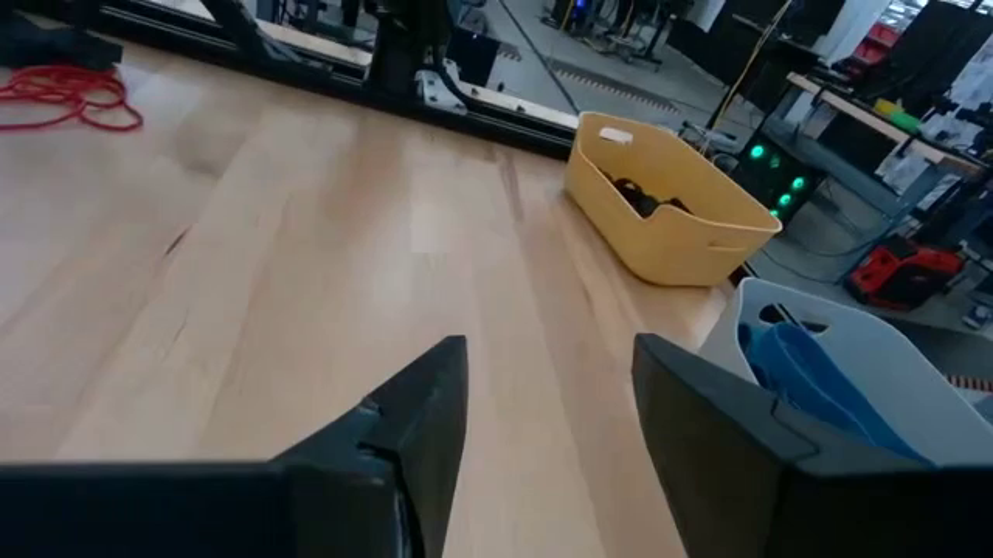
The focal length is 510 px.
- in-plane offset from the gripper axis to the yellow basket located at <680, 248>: right: 0.143 m, down: 0.069 m
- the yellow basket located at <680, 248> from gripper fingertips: 0.350 m
